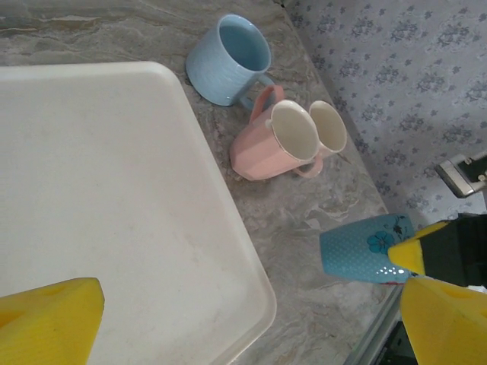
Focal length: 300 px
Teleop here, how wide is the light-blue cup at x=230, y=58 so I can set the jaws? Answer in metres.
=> About 0.12 m across.
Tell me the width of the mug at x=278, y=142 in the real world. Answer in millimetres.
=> It measures about 93 mm.
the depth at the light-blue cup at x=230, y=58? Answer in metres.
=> Roughly 0.38 m from the viewpoint.
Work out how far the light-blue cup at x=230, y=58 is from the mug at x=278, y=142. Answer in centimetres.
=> Approximately 13 cm.
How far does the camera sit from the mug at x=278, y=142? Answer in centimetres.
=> About 35 cm from the camera.
